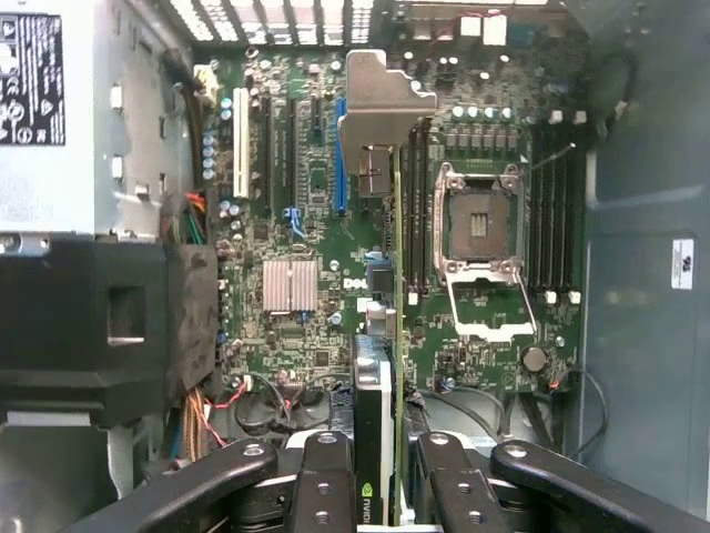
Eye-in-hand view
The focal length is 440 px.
| measured distance the gpu at pixel (378, 389) to the green board at pixel (298, 223) | 0.258 m |
| the green board at pixel (298, 223) observed depth | 0.365 m |
| camera range to the surface at (528, 339) | 0.375 m |
| spatial distance the surface at (559, 311) to the surface at (455, 355) | 0.098 m |
| the surface at (587, 320) camera distance | 0.367 m |
